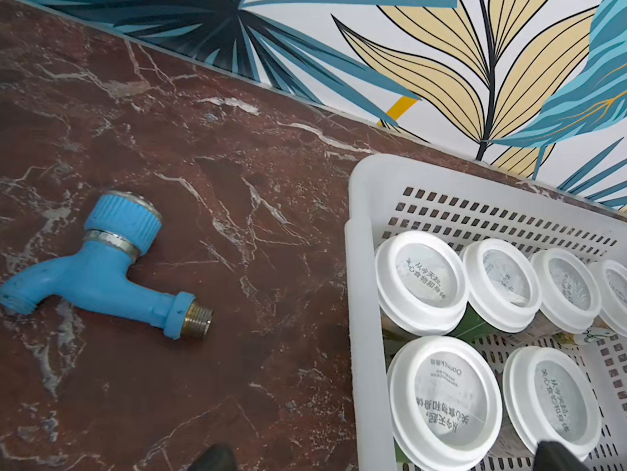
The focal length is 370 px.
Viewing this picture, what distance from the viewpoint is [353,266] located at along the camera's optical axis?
0.203 m

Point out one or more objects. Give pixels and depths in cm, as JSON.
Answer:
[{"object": "blue fitting", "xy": [100, 272], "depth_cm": 25.0}]

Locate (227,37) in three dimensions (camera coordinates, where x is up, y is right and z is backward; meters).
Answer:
(0.194, -0.085, -0.423)

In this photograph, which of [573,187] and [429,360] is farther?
[573,187]

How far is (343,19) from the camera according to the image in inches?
15.67

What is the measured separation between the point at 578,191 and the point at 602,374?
1.133ft

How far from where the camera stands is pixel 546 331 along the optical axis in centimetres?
28.6

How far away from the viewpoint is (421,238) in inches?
10.12

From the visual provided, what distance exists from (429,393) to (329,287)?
0.423 feet

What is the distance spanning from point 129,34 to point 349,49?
0.224 m

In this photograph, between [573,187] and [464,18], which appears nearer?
[464,18]

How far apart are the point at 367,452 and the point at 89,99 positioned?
338mm

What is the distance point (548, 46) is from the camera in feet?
1.307

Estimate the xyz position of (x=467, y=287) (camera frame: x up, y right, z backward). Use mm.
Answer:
(-34, 108, -245)

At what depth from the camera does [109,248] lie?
0.841 feet

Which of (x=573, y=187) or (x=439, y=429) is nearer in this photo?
(x=439, y=429)

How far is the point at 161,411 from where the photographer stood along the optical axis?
0.788ft

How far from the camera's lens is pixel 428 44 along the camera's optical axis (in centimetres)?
40.8
